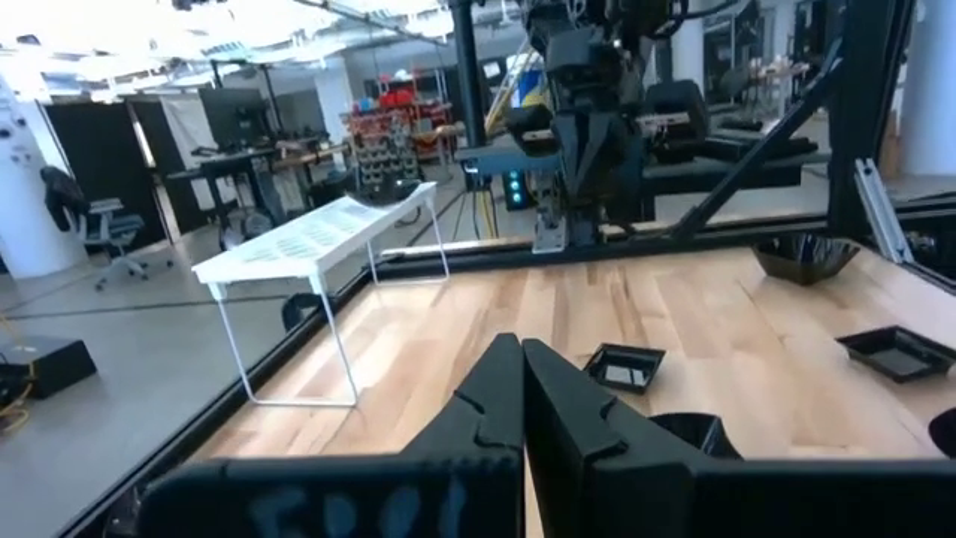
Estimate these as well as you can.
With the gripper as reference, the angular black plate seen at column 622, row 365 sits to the right.
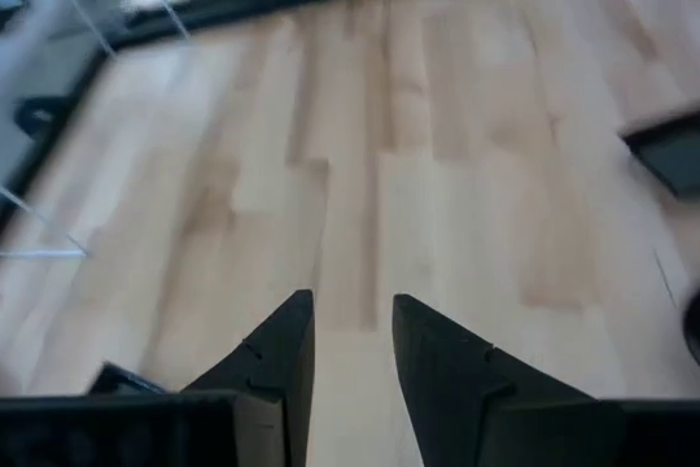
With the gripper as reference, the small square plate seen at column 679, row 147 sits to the right.
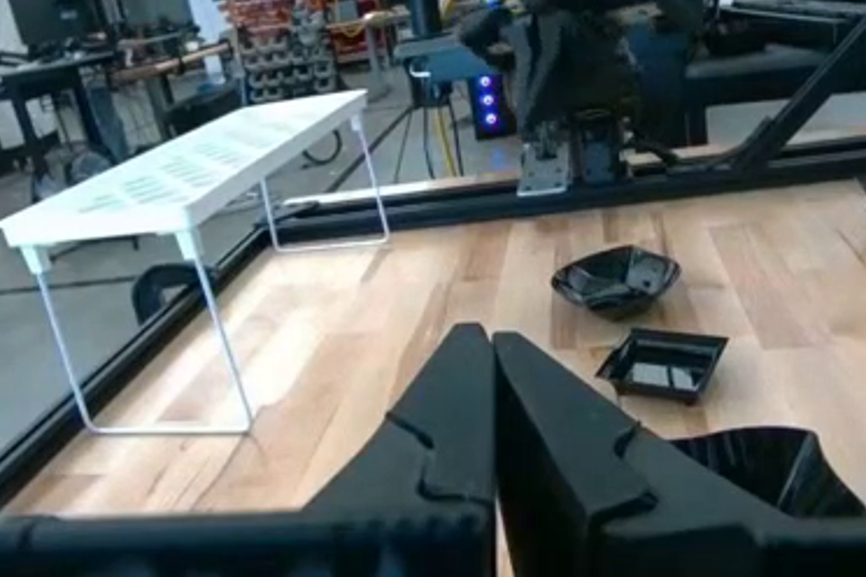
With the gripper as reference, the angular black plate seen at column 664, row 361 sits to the right.
